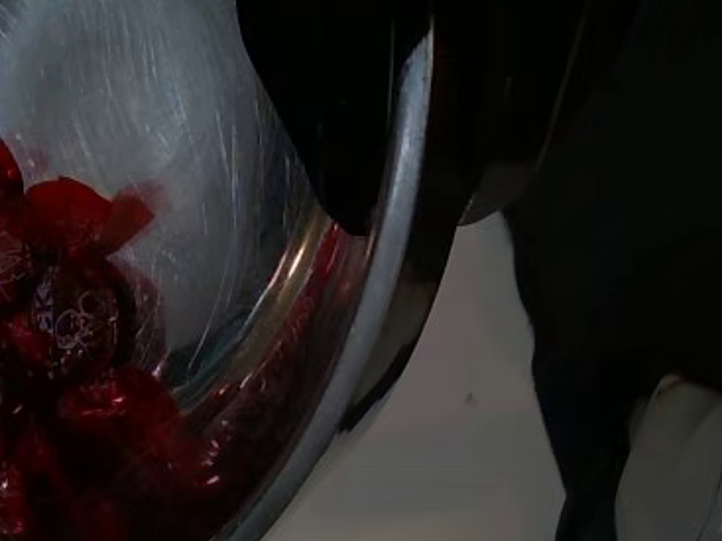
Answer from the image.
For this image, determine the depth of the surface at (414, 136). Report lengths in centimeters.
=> 6.6
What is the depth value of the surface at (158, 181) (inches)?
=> 5.5
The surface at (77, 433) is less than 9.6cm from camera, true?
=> no
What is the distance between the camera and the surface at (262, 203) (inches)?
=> 5.0
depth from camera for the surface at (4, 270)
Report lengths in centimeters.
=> 14.0
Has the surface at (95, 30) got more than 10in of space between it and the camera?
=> no
